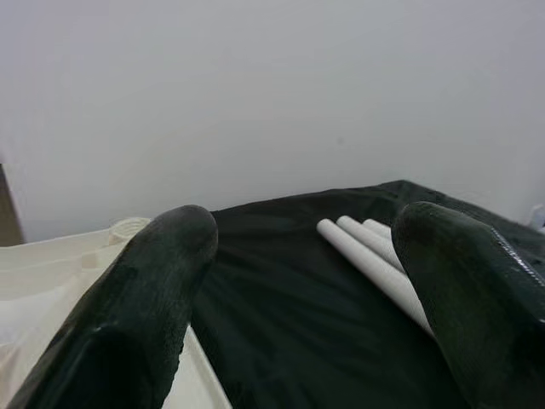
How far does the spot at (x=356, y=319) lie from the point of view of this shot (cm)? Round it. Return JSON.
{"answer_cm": 37}
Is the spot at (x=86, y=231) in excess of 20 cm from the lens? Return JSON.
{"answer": true}
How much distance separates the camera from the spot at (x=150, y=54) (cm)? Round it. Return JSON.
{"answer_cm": 45}
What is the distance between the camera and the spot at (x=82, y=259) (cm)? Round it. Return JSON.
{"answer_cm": 39}
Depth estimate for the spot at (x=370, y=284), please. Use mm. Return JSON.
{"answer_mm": 431}
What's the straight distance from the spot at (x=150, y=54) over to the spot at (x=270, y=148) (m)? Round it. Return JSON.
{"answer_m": 0.25}
